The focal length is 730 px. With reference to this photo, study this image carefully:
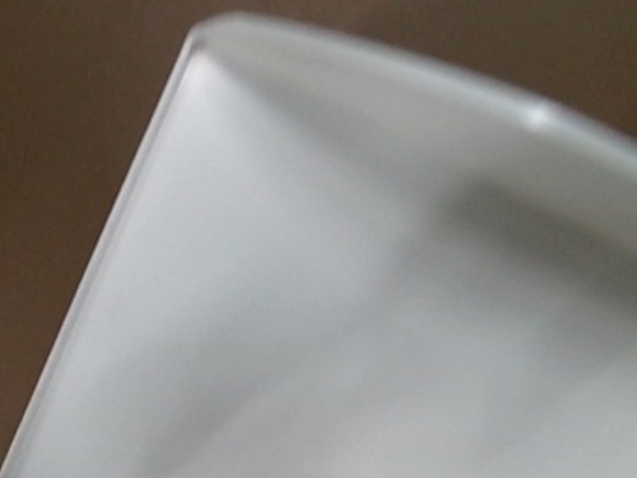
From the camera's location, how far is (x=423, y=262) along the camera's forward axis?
213mm

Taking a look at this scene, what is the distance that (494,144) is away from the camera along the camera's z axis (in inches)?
7.23

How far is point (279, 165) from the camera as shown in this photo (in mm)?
203

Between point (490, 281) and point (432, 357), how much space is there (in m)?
0.03

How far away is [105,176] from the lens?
0.34 metres

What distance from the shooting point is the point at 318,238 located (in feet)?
0.68

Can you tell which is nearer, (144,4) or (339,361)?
(339,361)

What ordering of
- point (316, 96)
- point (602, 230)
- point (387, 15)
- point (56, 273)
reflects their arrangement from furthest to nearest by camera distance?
point (387, 15), point (56, 273), point (602, 230), point (316, 96)

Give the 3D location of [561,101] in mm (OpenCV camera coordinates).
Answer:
(117, -66, 376)

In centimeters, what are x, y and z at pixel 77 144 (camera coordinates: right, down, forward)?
(-11.3, -4.4, 33.6)

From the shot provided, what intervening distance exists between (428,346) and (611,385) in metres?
0.06

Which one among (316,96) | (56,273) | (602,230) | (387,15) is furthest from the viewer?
(387,15)

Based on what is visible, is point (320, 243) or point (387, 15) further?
point (387, 15)

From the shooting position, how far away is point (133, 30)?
1.114 feet

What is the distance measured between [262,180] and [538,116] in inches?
2.88

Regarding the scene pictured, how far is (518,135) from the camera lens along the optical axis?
0.578 feet

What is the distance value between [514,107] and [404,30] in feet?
0.68

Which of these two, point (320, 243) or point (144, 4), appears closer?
point (320, 243)

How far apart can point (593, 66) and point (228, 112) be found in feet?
0.80

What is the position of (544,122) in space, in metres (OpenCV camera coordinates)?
(0.049, -0.025, 0.170)

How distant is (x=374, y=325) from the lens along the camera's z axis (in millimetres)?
211

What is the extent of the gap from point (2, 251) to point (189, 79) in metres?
0.18

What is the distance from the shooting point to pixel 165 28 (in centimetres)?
34.2
